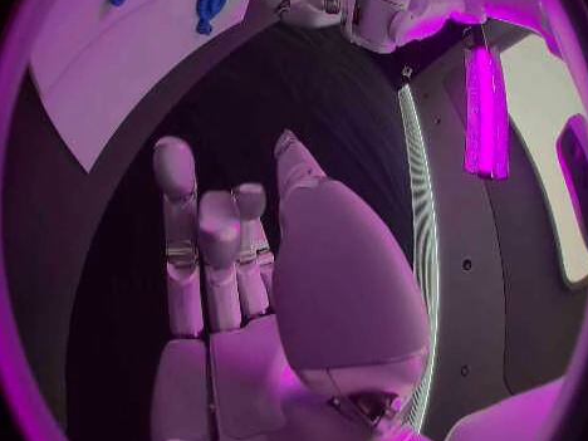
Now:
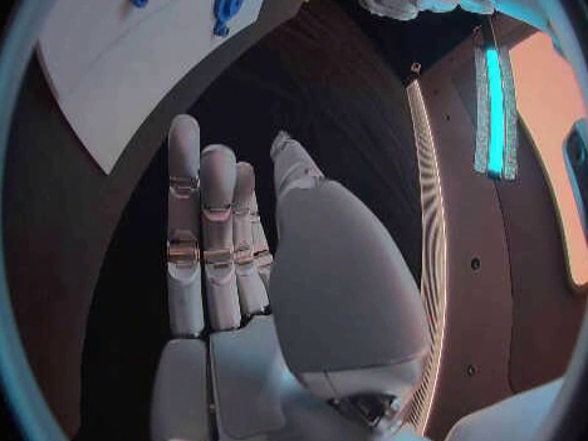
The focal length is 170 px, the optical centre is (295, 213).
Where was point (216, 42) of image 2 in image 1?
[199, 40]
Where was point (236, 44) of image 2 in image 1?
[222, 43]
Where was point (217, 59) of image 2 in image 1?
[202, 59]
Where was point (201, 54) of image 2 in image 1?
[183, 53]
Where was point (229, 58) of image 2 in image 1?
[214, 58]
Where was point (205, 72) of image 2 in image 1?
[188, 71]
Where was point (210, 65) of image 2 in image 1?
[194, 65]
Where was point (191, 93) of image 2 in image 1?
[174, 93]
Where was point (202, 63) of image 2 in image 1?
[185, 62]
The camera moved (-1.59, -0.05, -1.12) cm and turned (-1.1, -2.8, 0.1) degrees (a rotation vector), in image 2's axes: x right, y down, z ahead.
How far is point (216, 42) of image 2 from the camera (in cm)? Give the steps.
Match in image 1: (199, 40)
Lens distortion: too large to triangulate
Depth by eye ~ 21.2 cm
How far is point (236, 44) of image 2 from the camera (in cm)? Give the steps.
Match in image 1: (222, 43)
Lens distortion: too large to triangulate
Depth by eye ~ 29.7 cm
